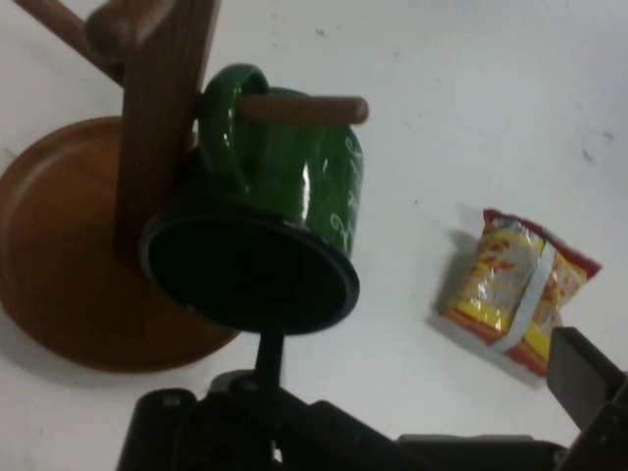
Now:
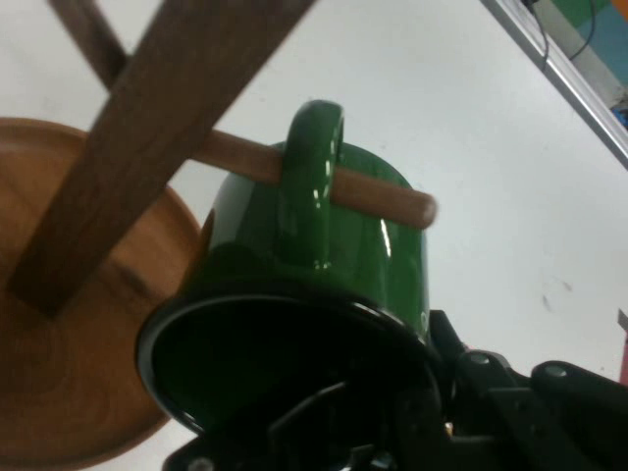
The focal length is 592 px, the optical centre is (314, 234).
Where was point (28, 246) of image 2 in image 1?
[115, 211]
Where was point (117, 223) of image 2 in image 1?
[162, 177]
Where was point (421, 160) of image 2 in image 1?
[436, 57]
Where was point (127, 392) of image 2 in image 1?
hidden
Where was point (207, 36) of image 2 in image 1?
[165, 38]
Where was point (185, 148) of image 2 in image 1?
[184, 113]
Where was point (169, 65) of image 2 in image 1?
[151, 63]
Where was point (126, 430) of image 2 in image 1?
[224, 329]
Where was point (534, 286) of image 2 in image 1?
[572, 144]
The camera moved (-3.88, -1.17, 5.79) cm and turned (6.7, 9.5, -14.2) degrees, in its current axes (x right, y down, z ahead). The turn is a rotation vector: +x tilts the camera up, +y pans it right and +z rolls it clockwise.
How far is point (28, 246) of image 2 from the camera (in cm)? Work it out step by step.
Match in image 1: (115, 211)
Lens distortion: small
Without the rotation = (115, 211) rotated by (-6.7, -9.5, 14.2) degrees = (4, 216)
Parallax in y = 216 - 246 = -30 px
Pixels from centre = 216 - 234 = -18 px
Depth = (focal length * move down - pixels from centre * move ahead) / parallax = (592 * (-1.17) - (-18) * 5.79) / (-30) = (-692.64 - (-104.22)) / (-30) = -588.42 / (-30) = 19.6 cm
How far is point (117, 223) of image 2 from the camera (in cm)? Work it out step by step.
Match in image 1: (162, 177)
Lens distortion: small
Without the rotation = (162, 177) rotated by (-6.7, -9.5, 14.2) degrees = (66, 195)
Parallax in x = 66 - 117 = -51 px
Pixels from centre = 66 - 314 = -248 px
Depth = (focal length * move right - pixels from centre * move ahead) / parallax = (592 * (-3.88) - (-248) * 5.79) / (-51) = (-2296.96 - (-1435.92)) / (-51) = -861.04 / (-51) = 16.9 cm
